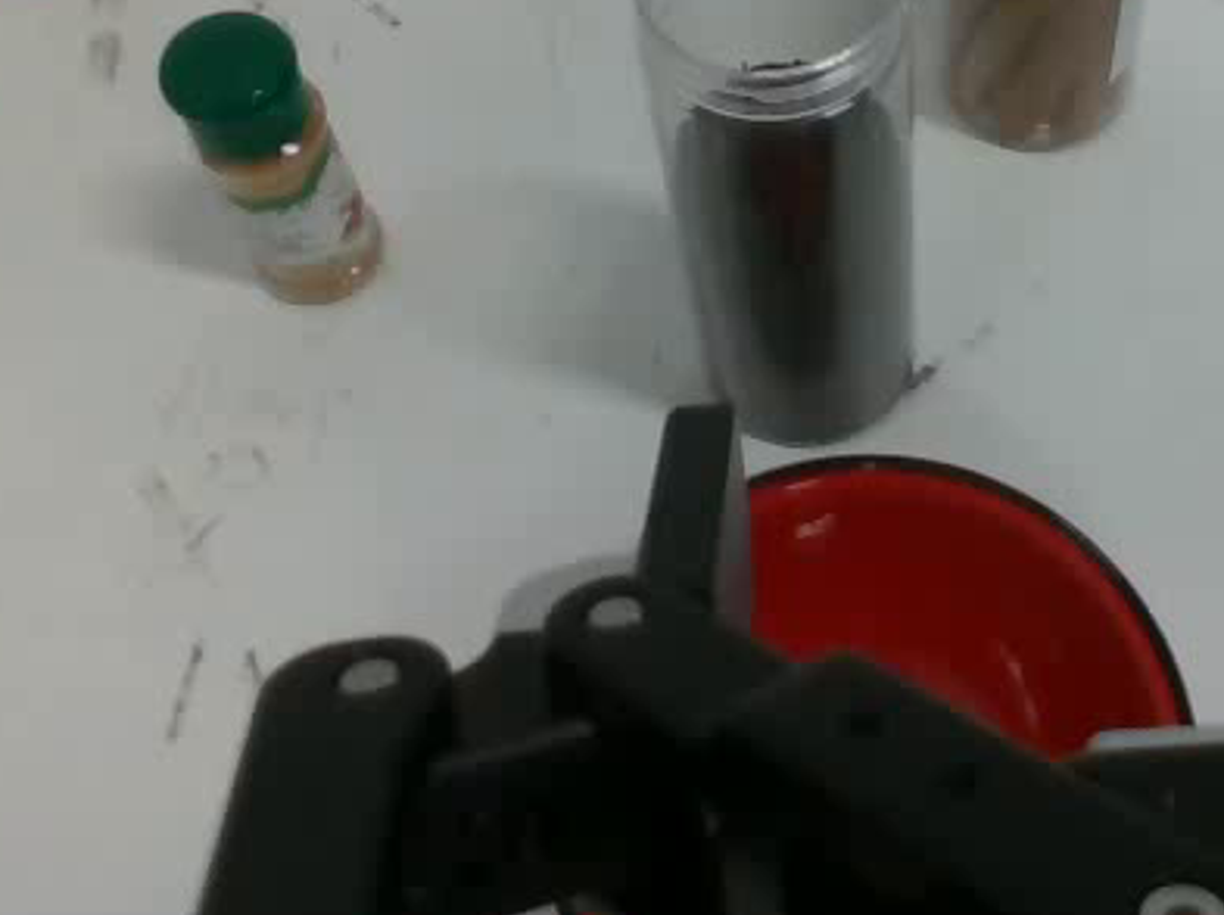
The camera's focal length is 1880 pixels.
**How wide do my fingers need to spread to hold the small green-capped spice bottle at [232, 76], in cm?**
It's about 3.4 cm across.

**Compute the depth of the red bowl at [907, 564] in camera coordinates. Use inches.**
Its depth is about 19.4 in.

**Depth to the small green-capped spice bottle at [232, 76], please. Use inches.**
19.9 in from the camera.

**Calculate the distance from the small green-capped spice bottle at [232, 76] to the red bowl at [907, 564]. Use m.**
Close to 0.222 m.

